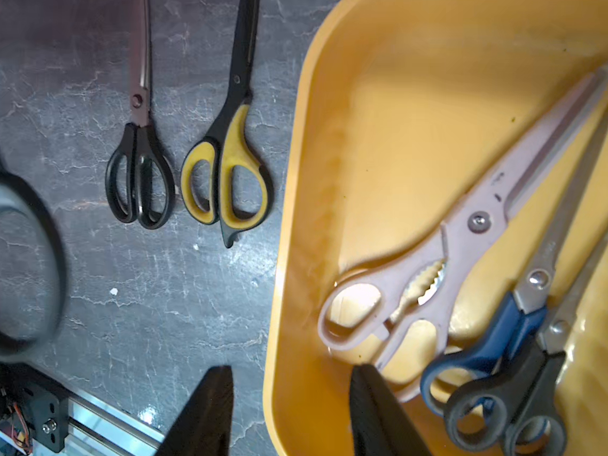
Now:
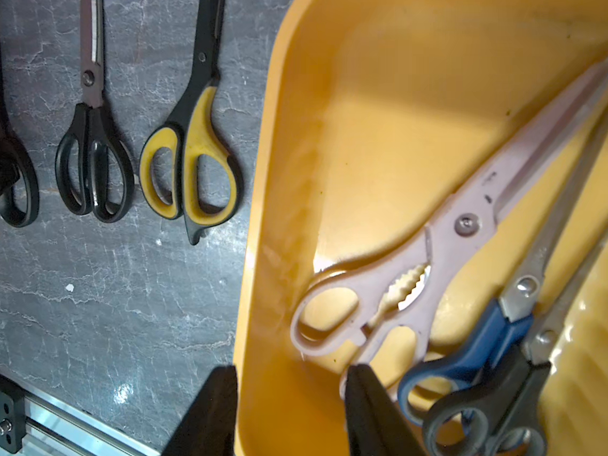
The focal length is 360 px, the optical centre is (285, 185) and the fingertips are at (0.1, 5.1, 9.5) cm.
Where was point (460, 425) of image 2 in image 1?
[481, 417]
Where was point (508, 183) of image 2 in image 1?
[516, 182]
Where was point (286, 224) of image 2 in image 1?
[312, 225]
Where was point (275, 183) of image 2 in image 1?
[303, 190]
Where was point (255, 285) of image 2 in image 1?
[286, 286]
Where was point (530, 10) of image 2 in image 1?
[526, 29]
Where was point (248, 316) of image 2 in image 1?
[279, 315]
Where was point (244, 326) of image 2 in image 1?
[276, 325]
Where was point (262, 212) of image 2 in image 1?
[292, 217]
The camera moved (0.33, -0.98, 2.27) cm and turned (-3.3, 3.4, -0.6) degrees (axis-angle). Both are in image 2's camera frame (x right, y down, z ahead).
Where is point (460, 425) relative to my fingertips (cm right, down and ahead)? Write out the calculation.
Same point in image 1: (481, 417)
Lens distortion: small
With the camera's turn undone = (481, 417) rotated by (3.3, -3.4, 0.6) degrees = (446, 384)
Disparity in y = 384 - 425 = -41 px
Pixels from centre = 384 - 185 = 199 px
Depth = (focal length × move down - pixels from centre × move ahead) / disparity = (360 × (-0.98) - 199 × 2.27) / (-41) = (-352.8 - 451.73) / (-41) = -804.53 / (-41) = 19.6 cm
Right of the camera ≈ 9.5 cm
Down from the camera ≈ 12.2 cm
From the fingertips = (right, down, depth) - fingertips = (9.5, 12.2, 19.6) - (0.1, 5.1, 9.5) = (9.4, 7.1, 10.1) cm
Between the fingers? no
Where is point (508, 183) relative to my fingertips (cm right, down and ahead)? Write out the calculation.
Same point in image 1: (516, 182)
Lens distortion: small
With the camera's turn undone = (516, 182) rotated by (3.3, -3.4, 0.6) degrees = (487, 164)
Disparity in x = 487 - 508 = -21 px
Pixels from centre = 487 - 285 = 202 px
Depth = (focal length × move right - pixels from centre × move ahead) / disparity = (360 × 0.33 - 202 × 2.27) / (-21) = (118.8 - 458.54) / (-21) = -339.74 / (-21) = 16.2 cm
Right of the camera = (x - centre x) × depth / focal length = (508 - 285) × 16.2 / 360 = 10.0 cm
Down from the camera = (y - centre y) × depth / focal length = (183 - 185) × 16.2 / 360 = -0.1 cm
From the fingertips = (right, down, depth) - fingertips = (10.0, -0.1, 16.2) - (0.1, 5.1, 9.5) = (9.9, -5.2, 6.7) cm
Between the fingers? no
